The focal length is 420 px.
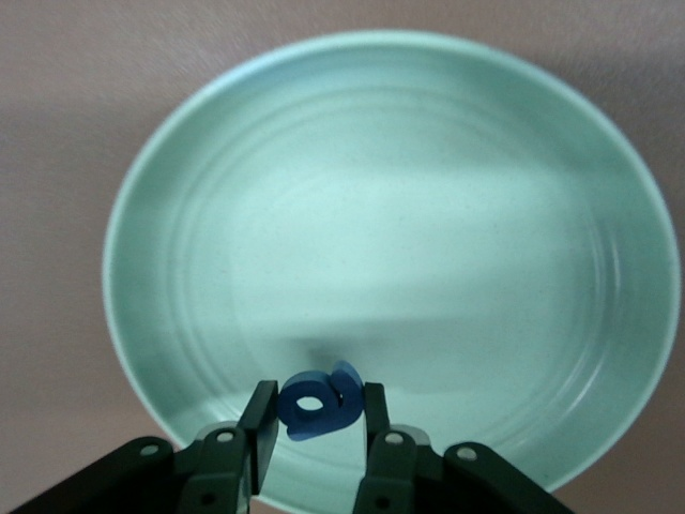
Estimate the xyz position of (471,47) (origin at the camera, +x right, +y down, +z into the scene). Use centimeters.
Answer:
(3.3, -5.6, 10.8)

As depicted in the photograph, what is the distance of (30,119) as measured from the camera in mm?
155

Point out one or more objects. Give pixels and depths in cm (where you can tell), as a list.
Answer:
- small blue rounded lowercase letter (319,402)
- green plate (134,225): 14.5 cm

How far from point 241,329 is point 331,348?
40 mm

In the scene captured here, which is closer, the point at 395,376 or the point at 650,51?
the point at 650,51

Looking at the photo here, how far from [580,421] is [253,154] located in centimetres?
16.3

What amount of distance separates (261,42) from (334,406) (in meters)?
0.129

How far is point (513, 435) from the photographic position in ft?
0.591

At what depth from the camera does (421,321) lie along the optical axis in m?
0.170

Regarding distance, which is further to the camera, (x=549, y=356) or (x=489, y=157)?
(x=549, y=356)

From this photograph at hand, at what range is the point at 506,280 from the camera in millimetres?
159

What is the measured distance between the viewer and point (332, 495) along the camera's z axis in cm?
19.3

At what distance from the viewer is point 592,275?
0.151m

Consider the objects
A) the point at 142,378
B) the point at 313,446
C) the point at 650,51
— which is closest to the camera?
the point at 650,51

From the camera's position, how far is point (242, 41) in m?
0.139

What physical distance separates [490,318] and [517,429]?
55 mm

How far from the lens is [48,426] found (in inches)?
8.60

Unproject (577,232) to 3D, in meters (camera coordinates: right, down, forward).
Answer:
(0.082, -0.010, 0.146)
